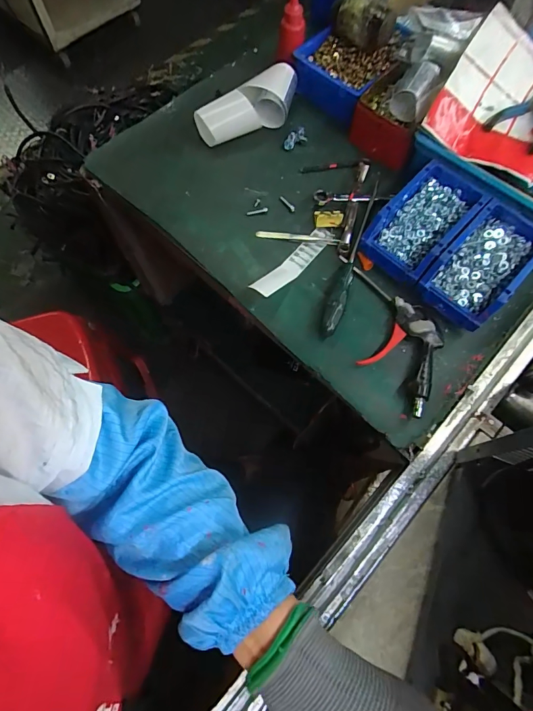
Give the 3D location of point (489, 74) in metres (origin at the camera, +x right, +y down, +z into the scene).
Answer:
(0.355, -0.447, 0.630)

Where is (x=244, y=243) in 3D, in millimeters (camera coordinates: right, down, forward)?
(-34, -175, 620)

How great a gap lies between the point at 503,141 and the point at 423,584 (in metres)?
0.648

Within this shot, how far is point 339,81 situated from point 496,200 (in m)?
0.338

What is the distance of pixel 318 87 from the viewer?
0.694 meters

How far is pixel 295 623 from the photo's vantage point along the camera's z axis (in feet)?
0.803

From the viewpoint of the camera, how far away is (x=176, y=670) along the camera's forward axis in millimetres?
625

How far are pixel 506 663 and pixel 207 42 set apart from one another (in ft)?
7.997

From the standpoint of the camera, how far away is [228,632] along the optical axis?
0.827ft

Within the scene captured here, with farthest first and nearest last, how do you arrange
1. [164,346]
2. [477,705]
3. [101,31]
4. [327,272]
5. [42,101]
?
[101,31]
[42,101]
[164,346]
[327,272]
[477,705]

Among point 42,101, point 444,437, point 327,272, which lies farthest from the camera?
point 42,101

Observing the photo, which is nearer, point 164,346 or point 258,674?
point 258,674

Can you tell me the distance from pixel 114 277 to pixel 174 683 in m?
0.858

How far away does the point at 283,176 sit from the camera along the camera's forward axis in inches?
25.85

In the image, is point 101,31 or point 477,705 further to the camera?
point 101,31

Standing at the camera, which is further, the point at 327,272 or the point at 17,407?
the point at 327,272

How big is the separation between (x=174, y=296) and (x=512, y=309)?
751 mm

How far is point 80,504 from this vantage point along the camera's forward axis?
0.258 m

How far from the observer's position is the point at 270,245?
620 millimetres

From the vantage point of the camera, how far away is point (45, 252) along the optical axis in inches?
41.15

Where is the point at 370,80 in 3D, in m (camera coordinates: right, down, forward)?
(0.173, -0.459, 0.660)

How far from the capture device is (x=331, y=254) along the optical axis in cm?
60.5

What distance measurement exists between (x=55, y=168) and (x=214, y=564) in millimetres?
1010
